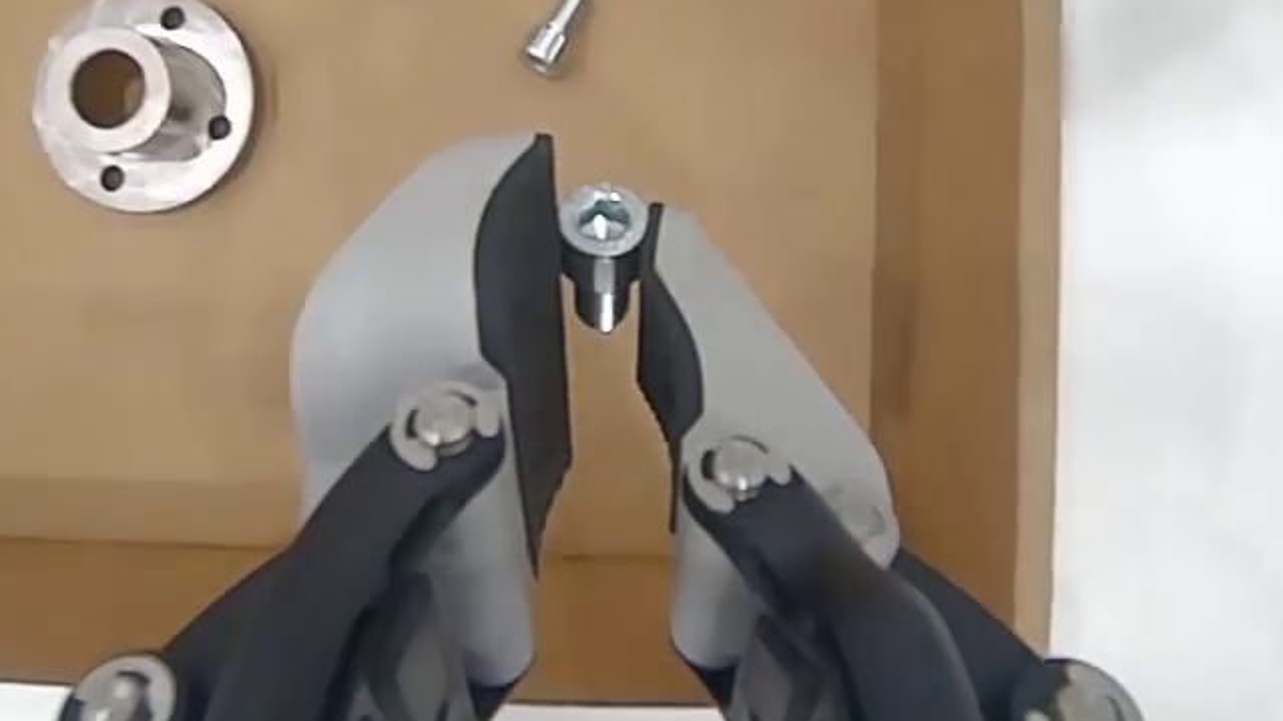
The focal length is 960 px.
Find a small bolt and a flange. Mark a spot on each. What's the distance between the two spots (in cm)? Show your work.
Small bolt: pixel (601, 252), depth ≈ 12.5 cm
Flange: pixel (145, 127), depth ≈ 22.0 cm
Offset across the image ≈ 10.2 cm
Depth offset = 22.0 − 12.5 = 9.5 cm
Distance = √(offset across the image² + depth offset²) = √(10.2² + 9.5²) = 13.9 cm
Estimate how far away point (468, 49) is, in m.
0.24
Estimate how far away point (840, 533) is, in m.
0.09
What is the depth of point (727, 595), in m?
0.09
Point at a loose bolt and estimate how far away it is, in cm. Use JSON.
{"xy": [553, 33], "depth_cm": 22.8}
